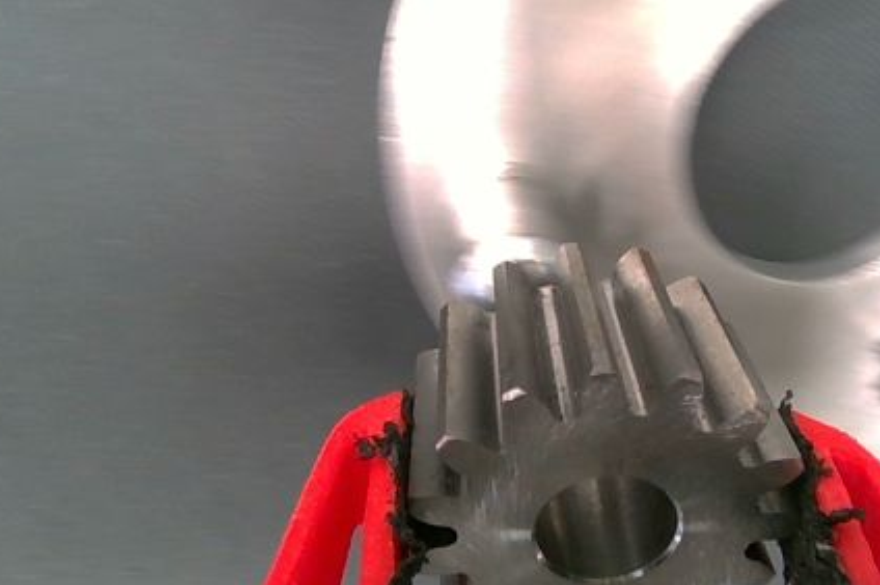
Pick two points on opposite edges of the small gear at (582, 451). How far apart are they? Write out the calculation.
Physical size ≈ 3.7 cm
Edge pixels: (408, 506), (767, 394)
Apparent size = √((767 − 408)² + (506 − 394)²) = 376 px
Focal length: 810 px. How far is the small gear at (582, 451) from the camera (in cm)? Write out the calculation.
Depth = focal length × physical size ÷ apparent size = 810 × 3.7 ÷ 376 = 8.0 cm
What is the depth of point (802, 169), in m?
0.134
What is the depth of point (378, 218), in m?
0.135
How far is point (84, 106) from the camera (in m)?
0.123
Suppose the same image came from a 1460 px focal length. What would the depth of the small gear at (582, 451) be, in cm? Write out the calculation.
Depth = focal length × physical size ÷ apparent size = 1460 × 3.7 ÷ 376 = 14.4 cm
